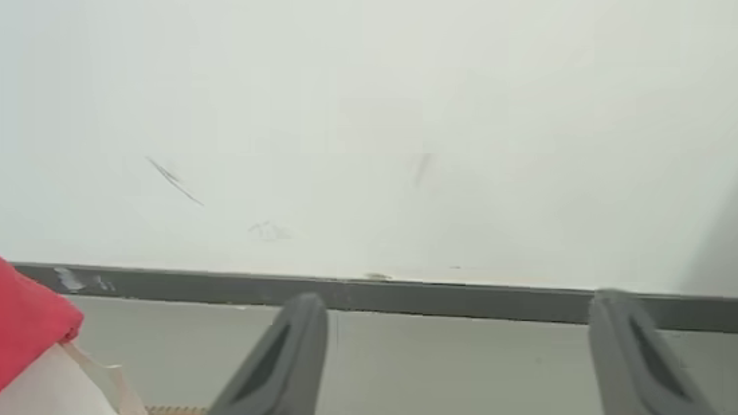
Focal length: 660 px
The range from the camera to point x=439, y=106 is 52.2 cm.
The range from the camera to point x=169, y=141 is 62.5 cm.
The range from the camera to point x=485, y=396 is 59.2 cm.
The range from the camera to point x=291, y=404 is 8.6 cm.
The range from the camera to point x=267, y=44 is 53.2 cm.
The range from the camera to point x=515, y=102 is 50.2 cm.
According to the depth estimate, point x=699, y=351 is 58.1 cm from the camera.
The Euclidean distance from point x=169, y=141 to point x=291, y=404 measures 57.0 cm.
